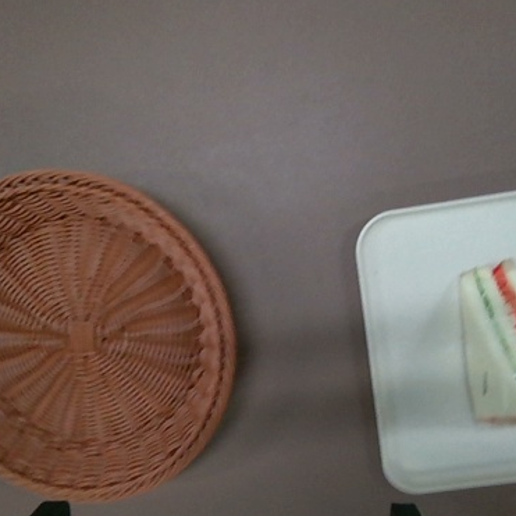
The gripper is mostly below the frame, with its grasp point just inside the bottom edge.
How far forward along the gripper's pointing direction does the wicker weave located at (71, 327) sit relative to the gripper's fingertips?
34 centimeters in the pointing direction.
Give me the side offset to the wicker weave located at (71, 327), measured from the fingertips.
Maybe 17 centimeters left.
